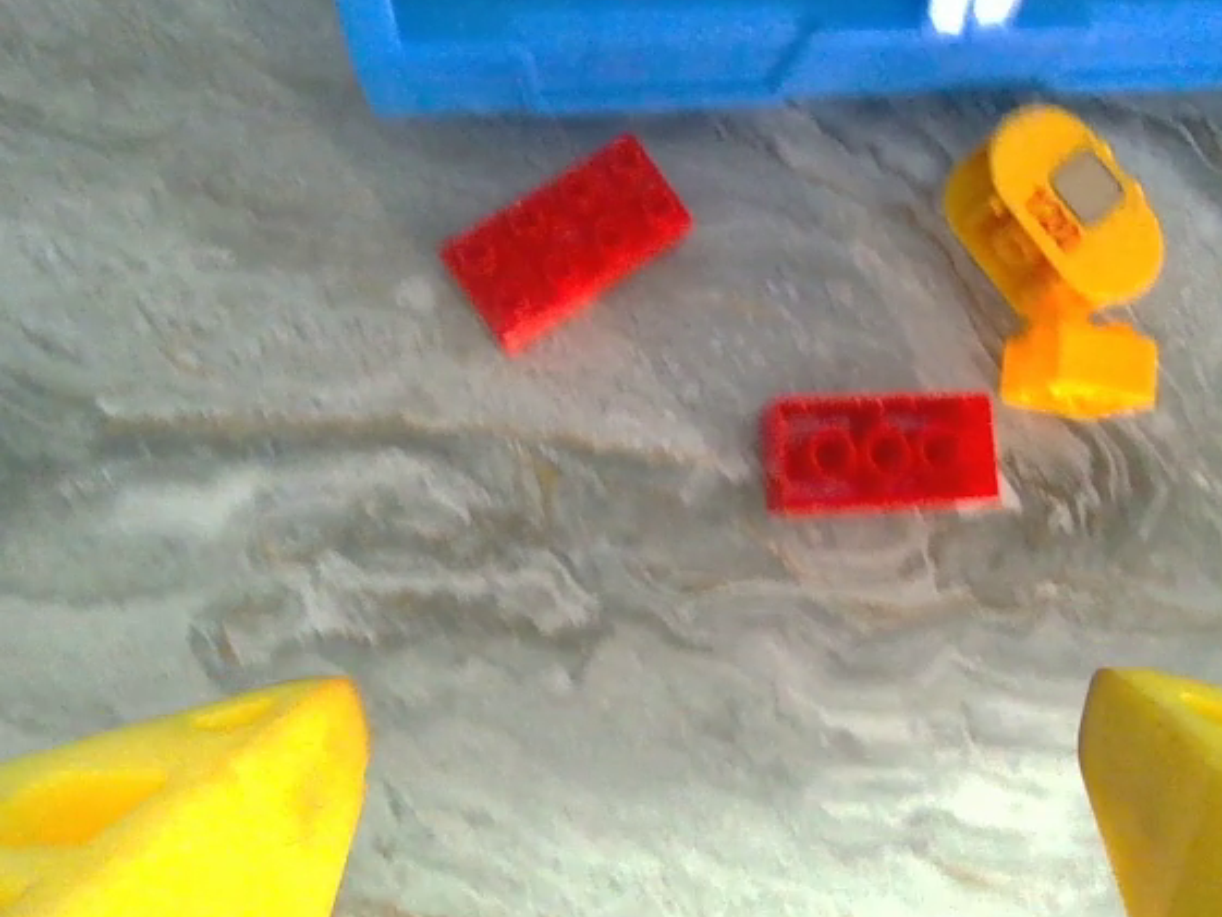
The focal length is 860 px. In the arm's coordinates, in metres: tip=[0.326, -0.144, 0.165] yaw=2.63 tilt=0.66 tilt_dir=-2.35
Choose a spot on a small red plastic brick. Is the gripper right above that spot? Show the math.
Small red plastic brick: pixel (582, 231)
Going straight down, the gripper lands at: (613, 625)
Error right in the picture ~ -0.011 m
Error up in the picture ~ 0.106 m
Picture right, in the arm's axes = (cos(yaw), sin(yaw)) = (cos(2.63), sin(2.63)) = (-0.872, 0.490)
Picture up, in the arm's axes = (-sin(yaw), cos(yaw)) = (-0.490, -0.872)
Move = error right * picture right + error up * picture up = -0.011 * (-0.872, 0.490) + 0.106 * (-0.490, -0.872) = (-0.042, -0.098) m
Goal = tip + move = (0.326, -0.144) + (-0.042, -0.098) = (0.284, -0.242) m
Length of the move = sqrt((-0.042)**2 + (-0.098)**2) = 0.107 m
Lined up (within 0.02 m)? 0.107 >= 0.02, so no
